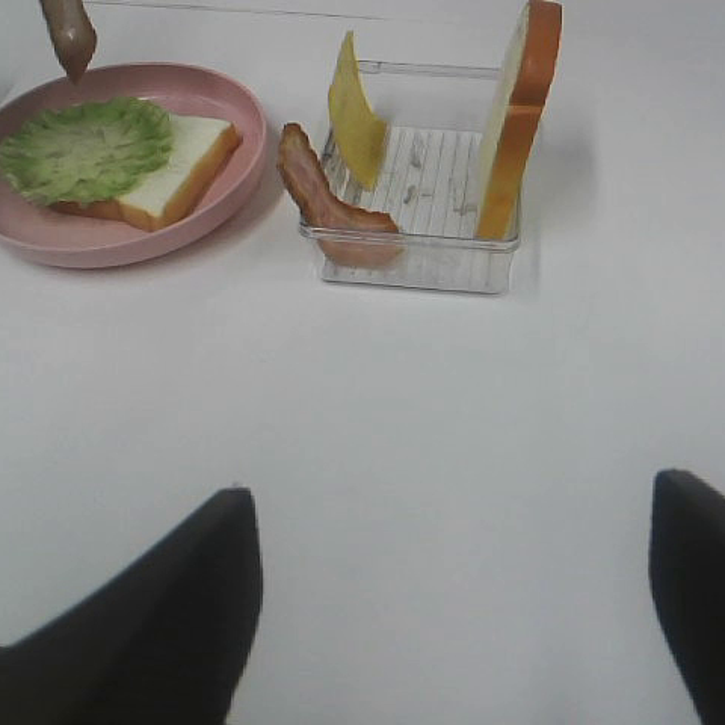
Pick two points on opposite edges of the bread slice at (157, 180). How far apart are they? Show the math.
Real size ≈ 11.0 cm
Edge pixels: (109, 218), (231, 124)
Size in pixels = √((231 - 109)² + (218 - 124)²) = 154 px
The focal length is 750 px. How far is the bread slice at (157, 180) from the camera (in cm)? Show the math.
Distance = focal length · real size / size in pixels = 750 · 11.0 / 154 = 53.6 cm
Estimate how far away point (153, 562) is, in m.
0.092
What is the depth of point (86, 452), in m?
0.399
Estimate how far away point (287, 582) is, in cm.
35.5
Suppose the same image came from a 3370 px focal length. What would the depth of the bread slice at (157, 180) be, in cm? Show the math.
Distance = focal length · real size / size in pixels = 3370 · 11.0 / 154 = 240.7 cm
